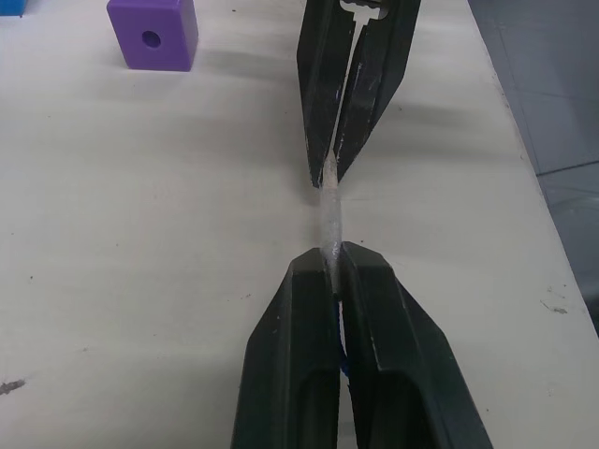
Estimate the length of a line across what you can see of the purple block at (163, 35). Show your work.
Physical size ~ 3.5 cm
Edges: (117, 35), (197, 35)
Size in the image = 197 - 117 = 80 px
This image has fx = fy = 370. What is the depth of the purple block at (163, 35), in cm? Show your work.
Distance = focal length * physical size / size in the image = 370 * 3.5 / 80 = 16.2 cm
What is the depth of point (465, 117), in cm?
16.2
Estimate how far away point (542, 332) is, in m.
0.110
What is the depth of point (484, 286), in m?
0.117
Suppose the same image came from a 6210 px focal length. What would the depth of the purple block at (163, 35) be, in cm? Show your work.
Distance = focal length * physical size / size in the image = 6210 * 3.5 / 80 = 271.7 cm
